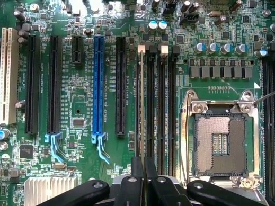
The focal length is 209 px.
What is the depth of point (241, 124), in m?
0.200
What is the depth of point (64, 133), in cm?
19.6
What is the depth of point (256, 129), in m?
0.200
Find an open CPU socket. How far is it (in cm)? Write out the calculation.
Pixel: (218, 142)
Endpoints: (180, 144), (259, 145)
Span in the image = sqrt((259 - 180)**2 + (145 - 144)**2) = 79 px
Actual span ~ 7.8 cm
Depth = focal length * actual span / span in the image = 209 * 7.8 / 79 = 20.6 cm
